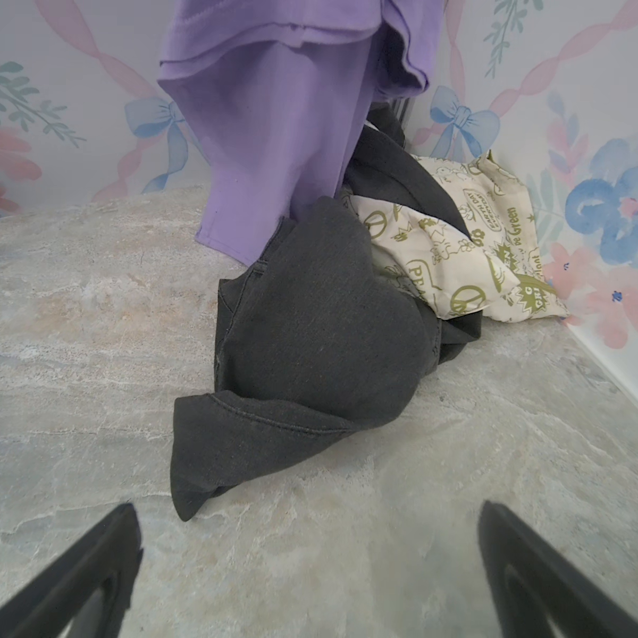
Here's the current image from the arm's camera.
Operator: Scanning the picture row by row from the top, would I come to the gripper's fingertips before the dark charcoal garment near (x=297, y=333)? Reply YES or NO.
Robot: NO.
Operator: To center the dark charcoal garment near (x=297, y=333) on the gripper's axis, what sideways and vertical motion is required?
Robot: It's 0.4 in left and 1.9 in down in the gripper's frame.
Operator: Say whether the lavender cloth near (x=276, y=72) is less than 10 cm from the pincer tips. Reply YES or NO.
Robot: NO
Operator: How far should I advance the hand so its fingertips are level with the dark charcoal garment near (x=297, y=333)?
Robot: Still 7.2 in.
